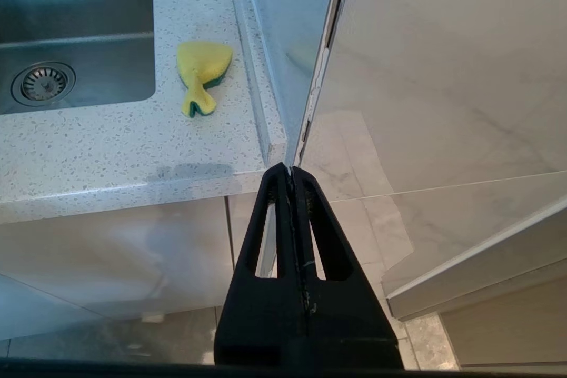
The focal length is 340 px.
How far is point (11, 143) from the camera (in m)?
0.320
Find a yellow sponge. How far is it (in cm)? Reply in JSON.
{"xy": [205, 57], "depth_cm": 35.4}
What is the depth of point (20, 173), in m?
0.307
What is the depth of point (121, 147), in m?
0.323
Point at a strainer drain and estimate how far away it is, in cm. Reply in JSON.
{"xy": [43, 83], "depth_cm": 62.7}
